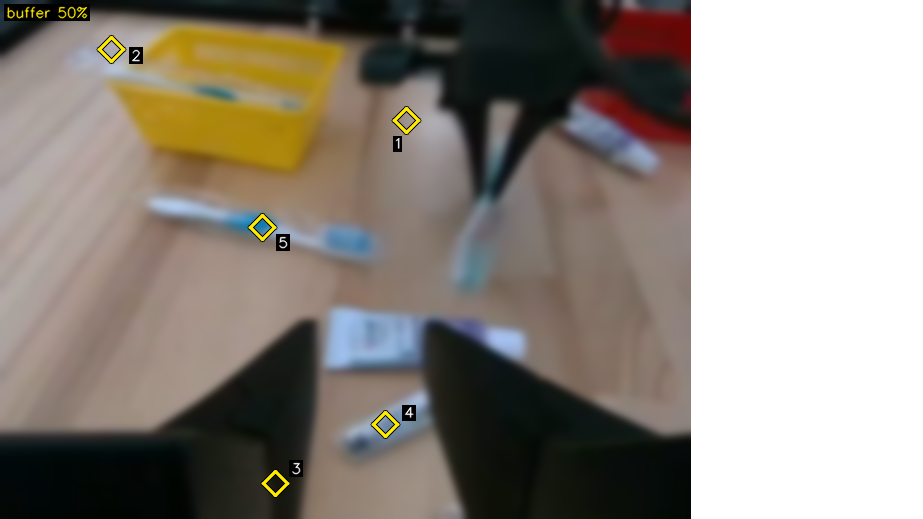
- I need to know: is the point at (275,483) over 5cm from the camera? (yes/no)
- yes
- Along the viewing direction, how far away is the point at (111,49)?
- The depth of the point at (111,49) is 48.2cm.
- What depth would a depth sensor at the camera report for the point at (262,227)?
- Along the camera's viewing axis, the point at (262,227) is 29.8cm out.
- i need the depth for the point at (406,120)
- Relative to the camera, the point at (406,120) sits at a depth of 41.0cm.
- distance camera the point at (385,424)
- The point at (385,424) has a depth from the camera of 21.6cm.
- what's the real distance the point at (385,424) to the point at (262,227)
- Between the point at (385,424) and the point at (262,227), the distance is 14.6cm.
